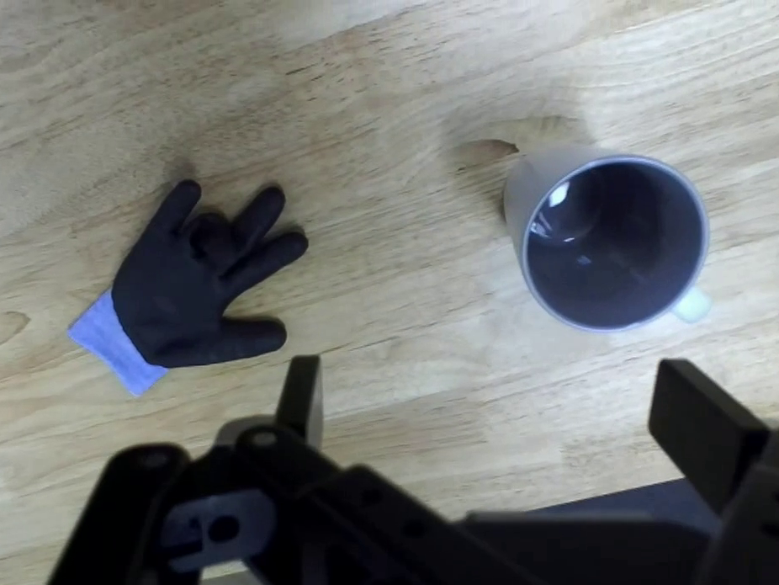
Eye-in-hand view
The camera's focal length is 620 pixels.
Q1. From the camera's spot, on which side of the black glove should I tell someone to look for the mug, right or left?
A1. right

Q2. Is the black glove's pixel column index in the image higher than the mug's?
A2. no

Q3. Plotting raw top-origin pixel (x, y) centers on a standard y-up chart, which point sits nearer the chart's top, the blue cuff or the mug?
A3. the blue cuff

